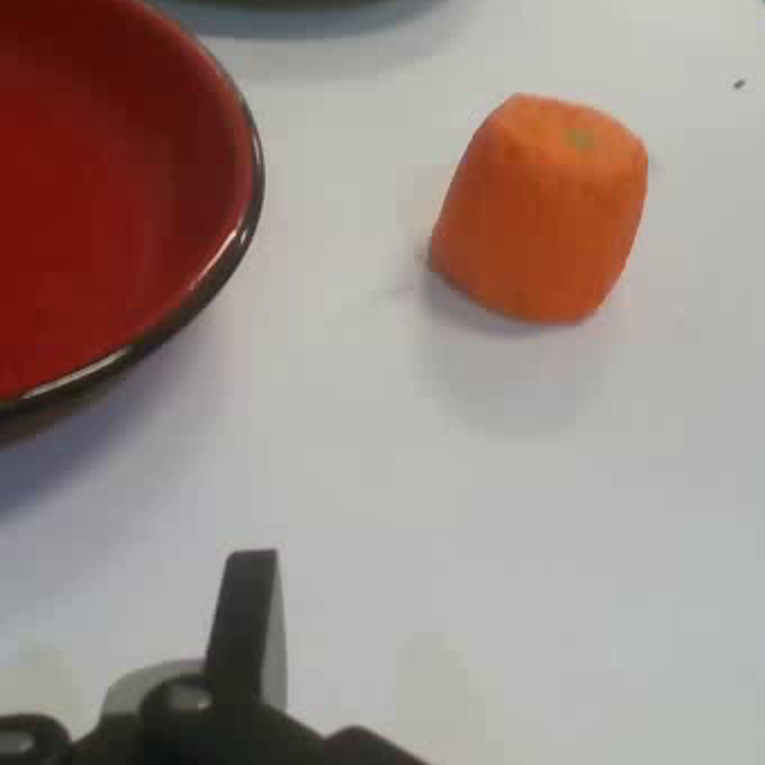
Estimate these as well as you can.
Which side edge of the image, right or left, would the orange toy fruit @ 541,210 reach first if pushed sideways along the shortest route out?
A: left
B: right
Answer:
B: right
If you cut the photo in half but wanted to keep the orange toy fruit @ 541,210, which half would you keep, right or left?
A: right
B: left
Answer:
A: right
